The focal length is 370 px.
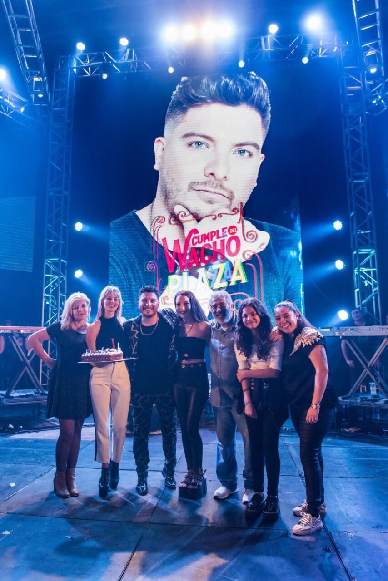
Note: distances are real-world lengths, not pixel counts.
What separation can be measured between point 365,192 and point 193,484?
19.6 ft

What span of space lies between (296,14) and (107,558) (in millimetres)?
9202

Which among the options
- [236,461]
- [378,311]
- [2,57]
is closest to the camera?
[236,461]

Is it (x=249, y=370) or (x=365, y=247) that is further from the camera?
(x=365, y=247)

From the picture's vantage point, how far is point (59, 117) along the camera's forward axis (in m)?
7.85

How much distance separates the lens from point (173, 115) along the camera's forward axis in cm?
708

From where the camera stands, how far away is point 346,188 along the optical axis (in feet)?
22.7

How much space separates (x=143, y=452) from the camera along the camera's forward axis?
2.85 metres

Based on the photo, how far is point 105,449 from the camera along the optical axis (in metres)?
2.78

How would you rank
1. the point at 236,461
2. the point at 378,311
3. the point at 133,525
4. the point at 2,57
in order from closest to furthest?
the point at 133,525 → the point at 236,461 → the point at 378,311 → the point at 2,57

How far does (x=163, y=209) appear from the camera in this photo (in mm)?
7035

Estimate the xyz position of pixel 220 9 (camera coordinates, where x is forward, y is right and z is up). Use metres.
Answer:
(7.40, 0.54, 5.69)

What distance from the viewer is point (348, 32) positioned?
6867 mm

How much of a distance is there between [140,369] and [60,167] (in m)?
6.35

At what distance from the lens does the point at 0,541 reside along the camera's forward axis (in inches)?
83.4

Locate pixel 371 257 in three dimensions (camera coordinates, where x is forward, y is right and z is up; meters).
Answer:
(6.55, 3.19, 0.60)

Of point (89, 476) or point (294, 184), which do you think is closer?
point (89, 476)

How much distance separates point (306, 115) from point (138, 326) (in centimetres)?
620

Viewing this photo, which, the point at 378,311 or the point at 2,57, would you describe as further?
the point at 2,57

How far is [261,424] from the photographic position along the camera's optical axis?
245 cm

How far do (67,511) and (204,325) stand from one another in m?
1.62

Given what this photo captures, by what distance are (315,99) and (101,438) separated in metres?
7.23

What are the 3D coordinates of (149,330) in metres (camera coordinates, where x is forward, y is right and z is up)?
(2.93, -0.36, -0.32)
